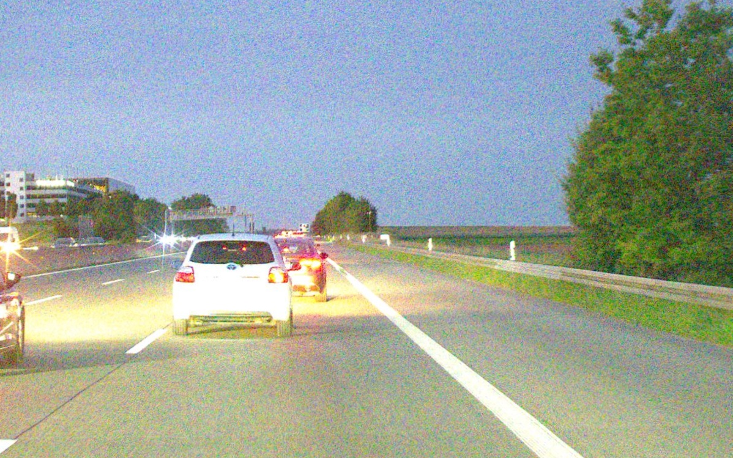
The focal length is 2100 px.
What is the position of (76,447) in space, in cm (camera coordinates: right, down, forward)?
(-207, 155, 1488)

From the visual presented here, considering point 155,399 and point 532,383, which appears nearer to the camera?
point 155,399

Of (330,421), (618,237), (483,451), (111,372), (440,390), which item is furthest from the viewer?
(618,237)

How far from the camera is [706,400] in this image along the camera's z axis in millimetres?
19316

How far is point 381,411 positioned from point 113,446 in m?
3.81

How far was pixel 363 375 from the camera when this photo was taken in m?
22.7

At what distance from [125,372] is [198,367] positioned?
60.6 inches

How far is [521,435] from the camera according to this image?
1601cm

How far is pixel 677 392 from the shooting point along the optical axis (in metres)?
20.3

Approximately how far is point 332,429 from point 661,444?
8.80 feet

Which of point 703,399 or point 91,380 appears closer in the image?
point 703,399

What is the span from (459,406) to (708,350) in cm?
961

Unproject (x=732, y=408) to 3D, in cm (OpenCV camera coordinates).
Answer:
(323, 157, 1858)

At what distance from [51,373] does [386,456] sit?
8.92m

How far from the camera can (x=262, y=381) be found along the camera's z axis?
21644mm

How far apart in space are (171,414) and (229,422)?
2.58 ft

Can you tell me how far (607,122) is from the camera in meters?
62.6

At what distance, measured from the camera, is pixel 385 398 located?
1927 centimetres

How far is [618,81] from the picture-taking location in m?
56.5

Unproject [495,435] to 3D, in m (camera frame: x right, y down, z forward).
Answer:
(0.98, 1.55, 15.83)

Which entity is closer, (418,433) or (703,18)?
(418,433)

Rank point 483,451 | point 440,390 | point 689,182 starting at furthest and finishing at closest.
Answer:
1. point 689,182
2. point 440,390
3. point 483,451

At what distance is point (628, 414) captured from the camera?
58.5 ft
